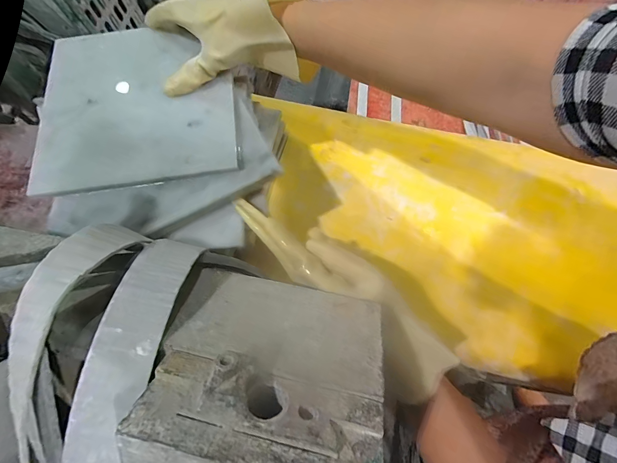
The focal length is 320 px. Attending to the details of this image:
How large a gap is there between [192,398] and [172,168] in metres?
0.219

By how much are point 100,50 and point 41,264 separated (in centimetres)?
29.3

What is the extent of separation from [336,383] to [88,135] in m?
0.333

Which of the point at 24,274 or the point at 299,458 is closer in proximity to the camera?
the point at 299,458

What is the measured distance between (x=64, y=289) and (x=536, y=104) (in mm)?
281

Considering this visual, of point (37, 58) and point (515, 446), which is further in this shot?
point (515, 446)

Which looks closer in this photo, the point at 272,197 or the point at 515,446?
the point at 272,197

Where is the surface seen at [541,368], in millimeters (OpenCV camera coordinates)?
(274, 161, 372)

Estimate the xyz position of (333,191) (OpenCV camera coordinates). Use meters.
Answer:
(0.037, -0.059, 0.464)

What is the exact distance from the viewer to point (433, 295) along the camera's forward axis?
1.315 feet

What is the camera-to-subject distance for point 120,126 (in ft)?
1.058

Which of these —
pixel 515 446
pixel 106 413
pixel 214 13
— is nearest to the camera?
pixel 106 413

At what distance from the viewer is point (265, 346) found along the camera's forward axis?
0.622ft

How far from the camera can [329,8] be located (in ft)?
0.795

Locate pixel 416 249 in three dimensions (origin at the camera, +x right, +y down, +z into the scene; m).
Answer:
(0.146, 0.024, 0.425)

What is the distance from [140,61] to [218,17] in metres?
0.125

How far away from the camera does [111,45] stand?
0.357 metres

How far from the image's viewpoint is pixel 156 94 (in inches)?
13.11

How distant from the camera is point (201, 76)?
31.4 cm

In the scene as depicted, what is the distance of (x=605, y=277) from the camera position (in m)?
0.403

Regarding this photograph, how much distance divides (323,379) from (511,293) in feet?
1.103

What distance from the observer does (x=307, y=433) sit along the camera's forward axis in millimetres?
147

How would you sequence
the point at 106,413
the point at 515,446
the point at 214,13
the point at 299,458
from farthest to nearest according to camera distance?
1. the point at 515,446
2. the point at 214,13
3. the point at 106,413
4. the point at 299,458
